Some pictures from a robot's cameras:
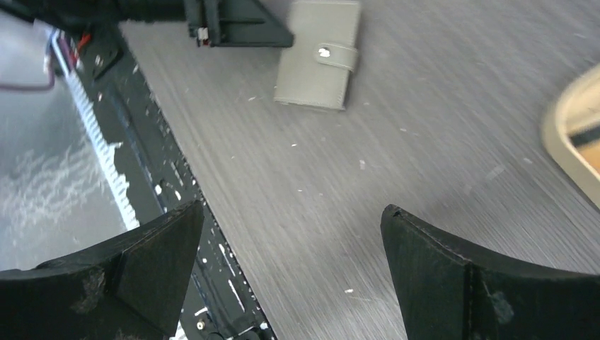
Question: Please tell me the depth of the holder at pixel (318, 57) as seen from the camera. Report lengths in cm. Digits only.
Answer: 30.4

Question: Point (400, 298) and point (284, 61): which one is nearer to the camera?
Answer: point (400, 298)

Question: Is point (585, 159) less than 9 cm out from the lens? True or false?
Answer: false

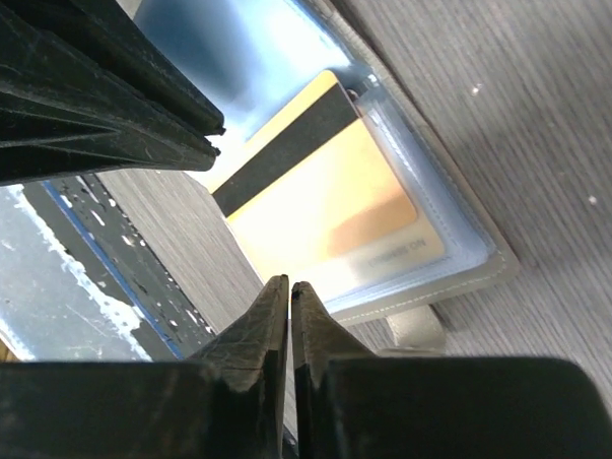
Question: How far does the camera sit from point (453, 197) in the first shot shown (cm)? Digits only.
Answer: 27.0

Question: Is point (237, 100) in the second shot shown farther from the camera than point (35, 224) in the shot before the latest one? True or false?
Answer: false

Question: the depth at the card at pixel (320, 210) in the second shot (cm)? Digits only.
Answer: 15.8

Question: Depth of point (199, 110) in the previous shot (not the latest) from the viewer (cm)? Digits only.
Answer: 38.3

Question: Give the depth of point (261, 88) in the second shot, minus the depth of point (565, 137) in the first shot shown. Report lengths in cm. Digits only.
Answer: -5.9

